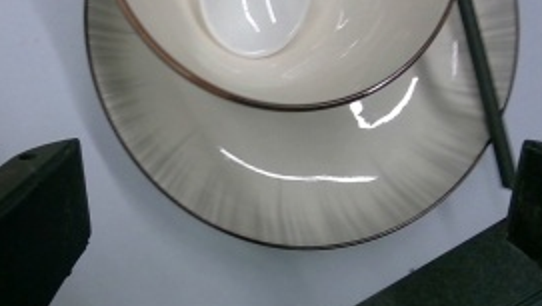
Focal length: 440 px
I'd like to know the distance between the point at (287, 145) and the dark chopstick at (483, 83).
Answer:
8.8 cm
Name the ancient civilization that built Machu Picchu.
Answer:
The Inca
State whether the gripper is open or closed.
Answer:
Open
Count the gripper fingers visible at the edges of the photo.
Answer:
Two
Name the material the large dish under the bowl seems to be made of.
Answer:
Glazed ceramic
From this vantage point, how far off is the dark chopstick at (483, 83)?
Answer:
18.5 cm
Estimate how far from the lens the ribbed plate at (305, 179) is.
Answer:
20.1 cm
